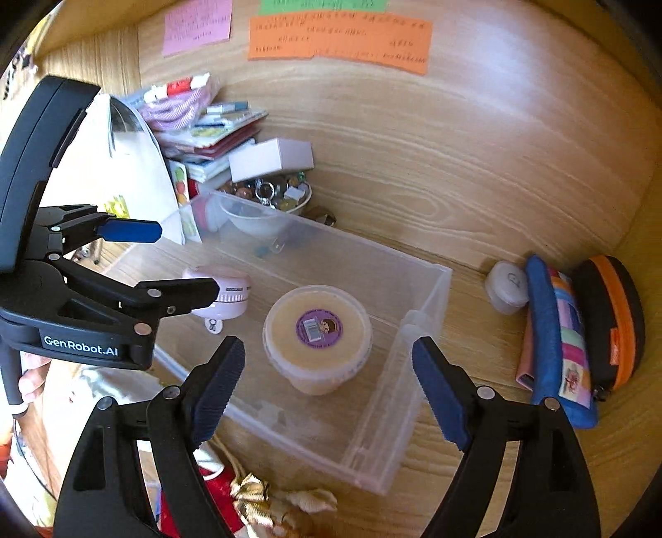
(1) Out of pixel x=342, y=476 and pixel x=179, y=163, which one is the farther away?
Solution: Pixel x=179, y=163
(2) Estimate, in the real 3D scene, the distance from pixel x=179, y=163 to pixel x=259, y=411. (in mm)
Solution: 253 mm
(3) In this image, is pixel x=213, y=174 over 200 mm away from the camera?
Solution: Yes
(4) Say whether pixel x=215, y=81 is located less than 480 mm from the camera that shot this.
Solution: Yes
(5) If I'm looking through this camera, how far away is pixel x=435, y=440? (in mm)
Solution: 163 mm
